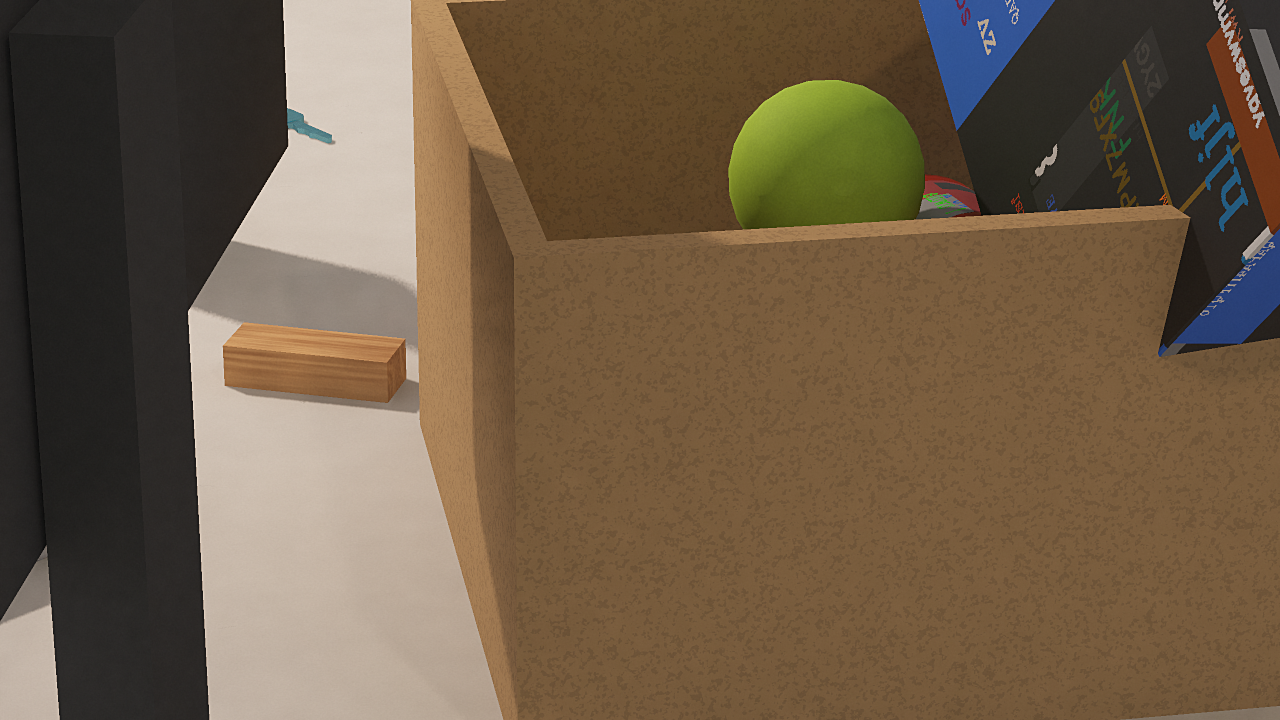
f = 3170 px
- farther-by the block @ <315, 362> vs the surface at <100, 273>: 0.469 m
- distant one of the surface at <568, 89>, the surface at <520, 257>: the surface at <568, 89>
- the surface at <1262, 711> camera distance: 1.014 m
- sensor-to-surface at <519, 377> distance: 0.924 m
